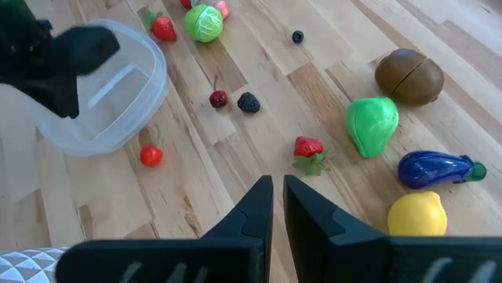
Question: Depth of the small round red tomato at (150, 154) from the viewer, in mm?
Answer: The depth is 303 millimetres.

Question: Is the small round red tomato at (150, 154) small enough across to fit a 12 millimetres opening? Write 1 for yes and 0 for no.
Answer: 0

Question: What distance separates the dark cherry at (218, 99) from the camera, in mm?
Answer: About 313 millimetres.

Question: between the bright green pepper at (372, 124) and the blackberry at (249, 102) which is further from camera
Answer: The blackberry sits farther back.

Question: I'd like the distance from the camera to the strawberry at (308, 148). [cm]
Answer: The strawberry at (308, 148) sits about 26.1 centimetres away.

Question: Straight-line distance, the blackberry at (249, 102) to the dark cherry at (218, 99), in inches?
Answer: Just about 1.6 inches.

